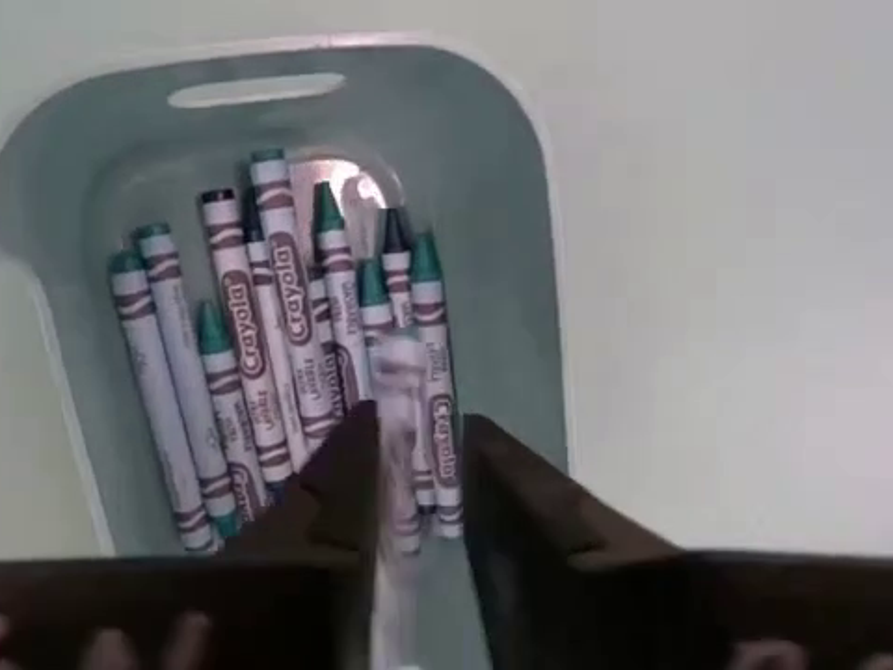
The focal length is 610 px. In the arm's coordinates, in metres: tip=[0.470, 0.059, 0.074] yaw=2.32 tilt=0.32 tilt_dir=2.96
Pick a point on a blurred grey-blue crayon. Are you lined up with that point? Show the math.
Blurred grey-blue crayon: at (400, 382)
Spot straight below the gripper: (351, 370)
Offset right in the image ≈ 0.014 m
Offset up in the image ≈ -0.005 m
Image right, in the arm's axes = (cos(yaw), sin(yaw)) = (cos(2.32), sin(2.32)) = (-0.681, 0.732)
Image up, in the arm's axes = (-sin(yaw), cos(yaw)) = (-0.732, -0.681)
Move = offset right × image right + offset up × image up = 0.014 × (-0.681, 0.732) + (-0.005) × (-0.732, -0.681) = (-0.006, 0.014) m
Target = tip + move = (0.470, 0.059) + (-0.006, 0.014) = (0.464, 0.073) m
Length of the move = √((-0.006)² + 0.014²) = 0.015 m
Lined up (within 0.02 m)? 0.015 < 0.02, so yes
